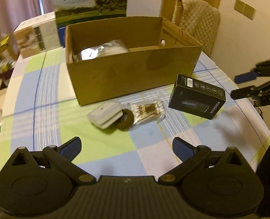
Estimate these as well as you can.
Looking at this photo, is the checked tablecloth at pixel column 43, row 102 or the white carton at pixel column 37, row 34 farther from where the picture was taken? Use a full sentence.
Of the checked tablecloth at pixel column 43, row 102 and the white carton at pixel column 37, row 34, the more distant from the viewpoint is the white carton.
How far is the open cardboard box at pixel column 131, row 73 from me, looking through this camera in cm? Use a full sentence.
The open cardboard box at pixel column 131, row 73 lies at roughly 30.1 cm from the camera.
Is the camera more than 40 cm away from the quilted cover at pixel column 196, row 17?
Yep
